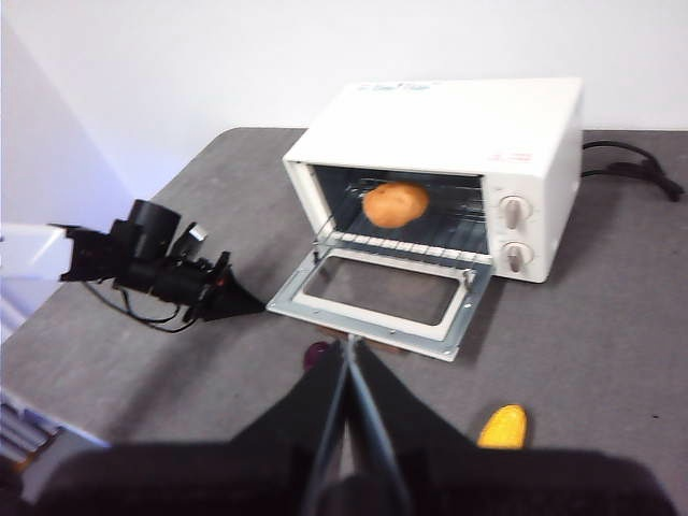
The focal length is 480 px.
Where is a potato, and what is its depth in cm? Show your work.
Location: (396, 203)
Edge pixels: (362, 205), (428, 205)
Apparent size = 428 - 362 = 66 px
True size ≈ 9.2 cm
Distance from the camera = focal length * true size / apparent size = 480 * 9.2 / 66 = 66.9 cm
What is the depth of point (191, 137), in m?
1.339
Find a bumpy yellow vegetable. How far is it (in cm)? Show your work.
Location: (503, 427)
Edge pixels: (484, 426), (528, 426)
Apparent size = 528 - 484 = 44 px
True size ≈ 4.7 cm
Distance from the camera = focal length * true size / apparent size = 480 * 4.7 / 44 = 51.3 cm
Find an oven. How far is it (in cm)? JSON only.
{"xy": [452, 113], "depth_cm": 64.2}
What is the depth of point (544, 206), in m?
0.544
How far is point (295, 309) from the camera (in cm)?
69.7
